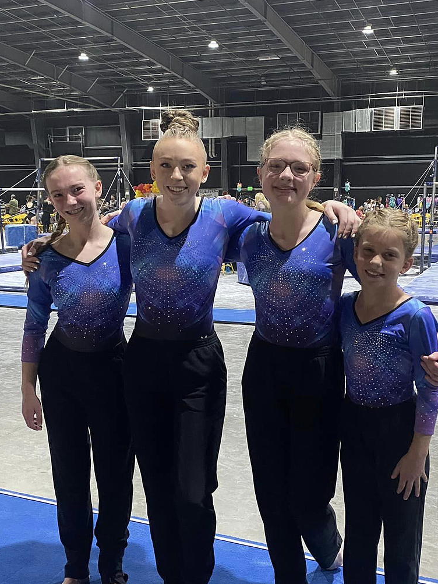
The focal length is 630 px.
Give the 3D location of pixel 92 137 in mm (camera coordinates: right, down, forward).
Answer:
(-5421, -6639, 27500)

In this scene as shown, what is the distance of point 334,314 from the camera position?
1.79 meters

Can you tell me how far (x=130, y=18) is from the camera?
1652 centimetres

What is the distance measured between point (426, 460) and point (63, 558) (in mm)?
1399

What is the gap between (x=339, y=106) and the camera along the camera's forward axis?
77.1 ft

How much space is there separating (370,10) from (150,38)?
246 inches

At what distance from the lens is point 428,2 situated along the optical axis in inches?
592

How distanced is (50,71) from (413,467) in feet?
71.7

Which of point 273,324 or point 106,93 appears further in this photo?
point 106,93

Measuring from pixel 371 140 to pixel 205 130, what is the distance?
245 inches

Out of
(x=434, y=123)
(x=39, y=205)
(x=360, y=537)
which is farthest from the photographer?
(x=434, y=123)

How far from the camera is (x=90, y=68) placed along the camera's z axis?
2212 centimetres

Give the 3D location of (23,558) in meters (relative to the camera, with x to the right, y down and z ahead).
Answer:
(-0.72, 0.98, 2.29)

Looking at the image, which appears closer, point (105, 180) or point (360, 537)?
point (360, 537)

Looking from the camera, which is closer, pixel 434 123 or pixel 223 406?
pixel 223 406

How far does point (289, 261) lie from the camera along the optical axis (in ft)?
5.82

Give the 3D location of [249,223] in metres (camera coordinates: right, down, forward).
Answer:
(0.09, -0.21, 1.94)

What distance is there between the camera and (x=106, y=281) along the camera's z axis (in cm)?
194

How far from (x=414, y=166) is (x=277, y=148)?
75.6 feet

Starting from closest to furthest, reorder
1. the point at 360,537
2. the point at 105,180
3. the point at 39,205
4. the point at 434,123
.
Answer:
1. the point at 360,537
2. the point at 39,205
3. the point at 434,123
4. the point at 105,180

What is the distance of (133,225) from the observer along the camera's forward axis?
1936mm

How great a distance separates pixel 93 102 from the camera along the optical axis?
2560cm

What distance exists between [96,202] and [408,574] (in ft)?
4.67
